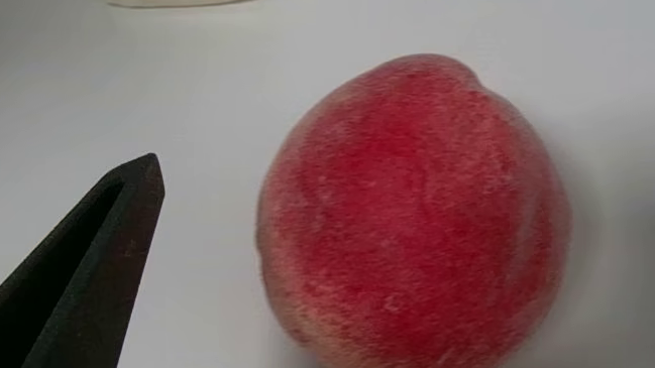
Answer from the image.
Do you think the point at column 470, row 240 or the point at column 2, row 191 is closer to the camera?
point at column 470, row 240
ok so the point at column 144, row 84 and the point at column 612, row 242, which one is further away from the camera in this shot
point at column 144, row 84
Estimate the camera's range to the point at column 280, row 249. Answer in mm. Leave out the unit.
136
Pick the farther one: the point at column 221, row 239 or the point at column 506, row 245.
point at column 221, row 239
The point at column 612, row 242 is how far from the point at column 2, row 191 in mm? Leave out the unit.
190
